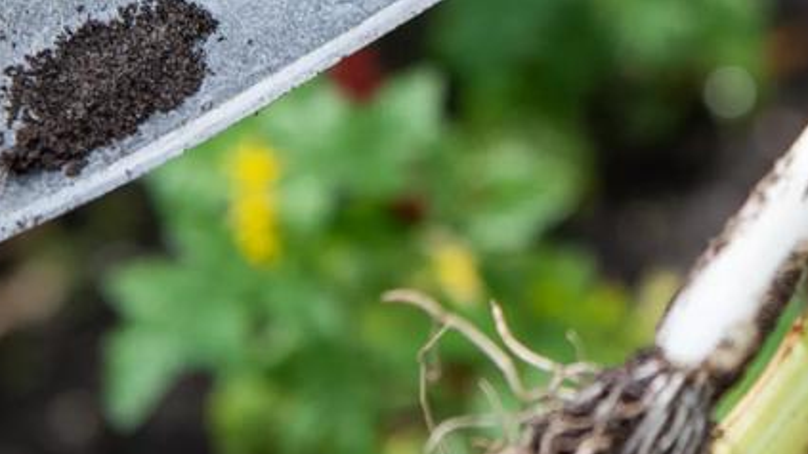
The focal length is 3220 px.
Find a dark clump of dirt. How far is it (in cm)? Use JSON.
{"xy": [106, 82], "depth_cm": 53.2}
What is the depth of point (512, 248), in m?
0.670
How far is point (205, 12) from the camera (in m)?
0.541
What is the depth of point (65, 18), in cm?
53.8
